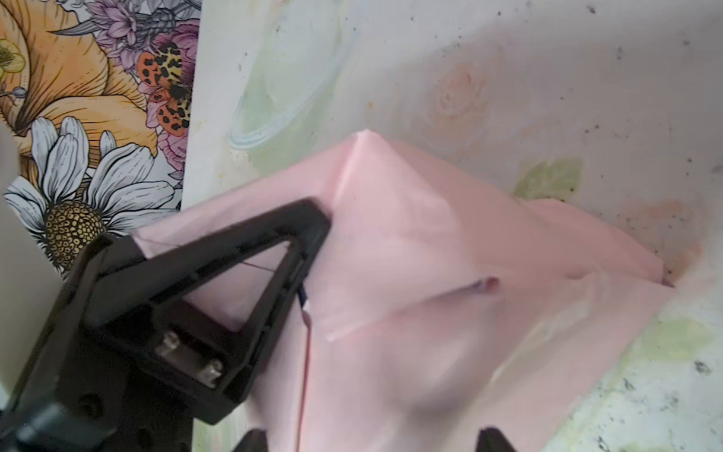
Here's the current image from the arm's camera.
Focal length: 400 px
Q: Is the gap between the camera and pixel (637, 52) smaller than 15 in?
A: yes
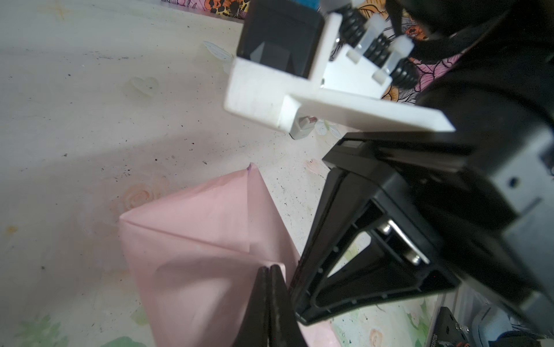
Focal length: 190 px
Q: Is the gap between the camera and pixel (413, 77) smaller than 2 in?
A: no
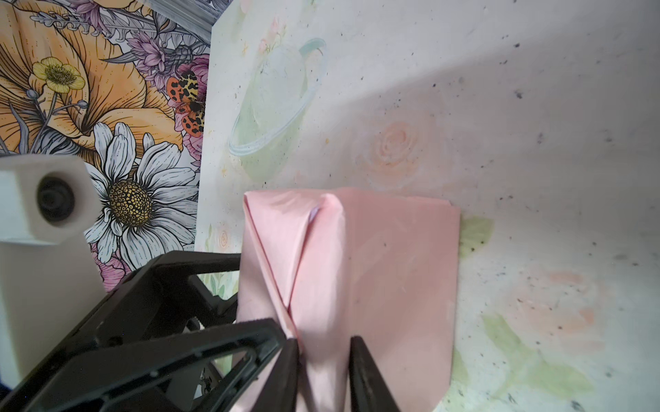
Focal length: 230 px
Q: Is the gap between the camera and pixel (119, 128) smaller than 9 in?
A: no
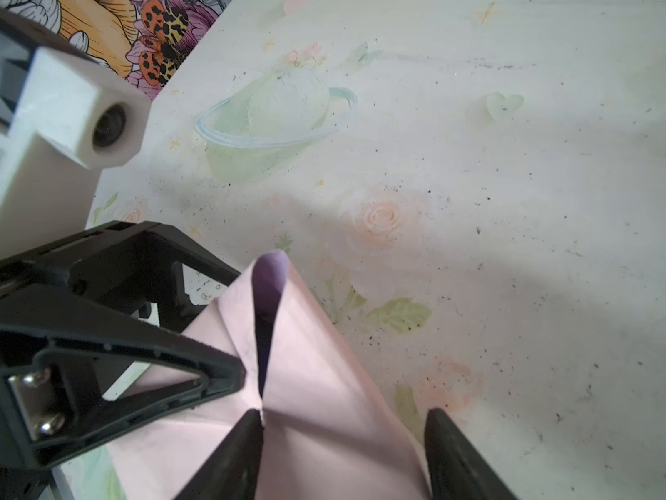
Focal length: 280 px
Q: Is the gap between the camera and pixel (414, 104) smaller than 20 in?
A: yes
